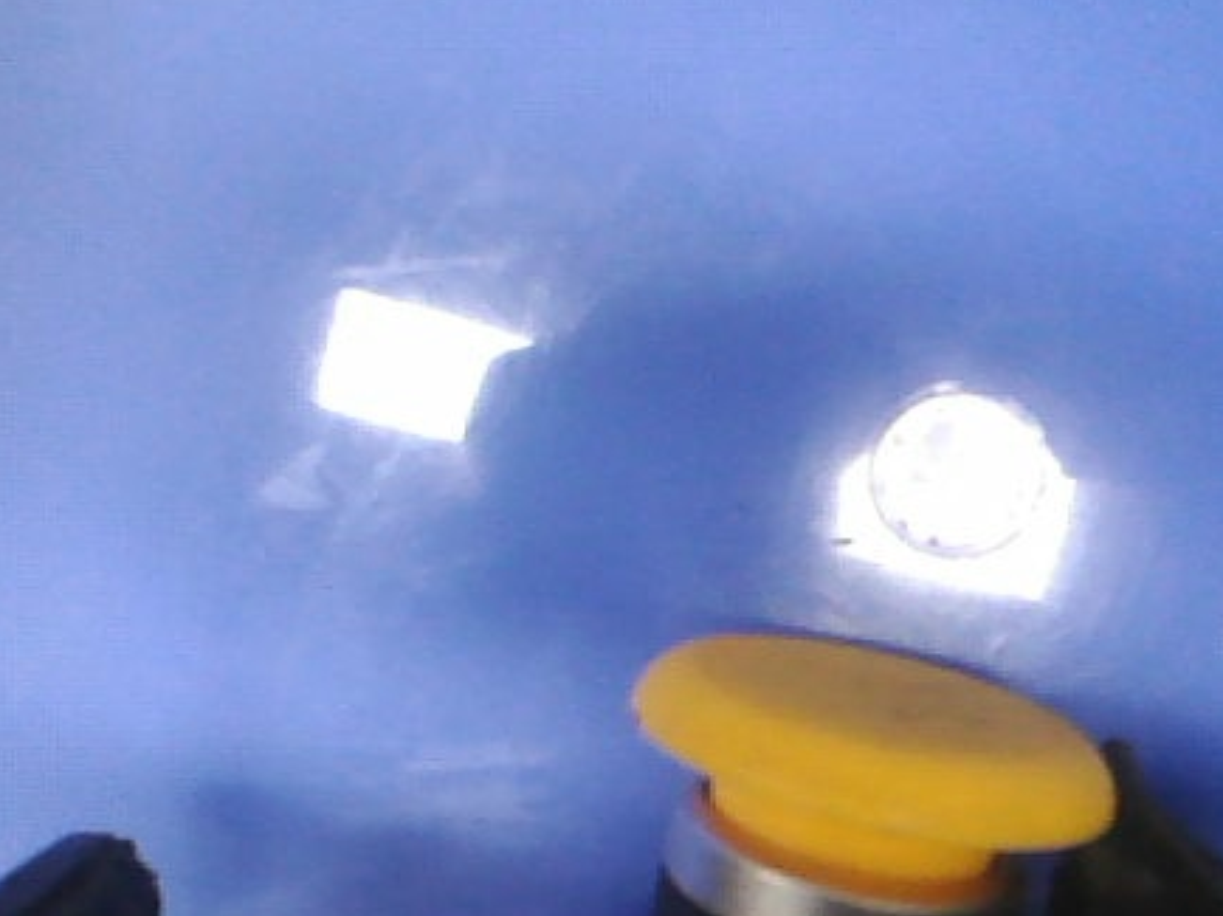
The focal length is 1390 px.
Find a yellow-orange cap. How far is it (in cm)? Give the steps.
Location: (869, 770)
Endpoints: (638, 713), (1103, 829)
Size in the image = √((1103 − 638)² + (829 − 713)²) = 479 px
True size ≈ 3.5 cm
Distance = focal length × true size ÷ size in the image = 1390 × 3.5 ÷ 479 = 10.2 cm
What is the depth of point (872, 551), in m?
0.123
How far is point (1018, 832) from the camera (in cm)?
9.8
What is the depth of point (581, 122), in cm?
12.1
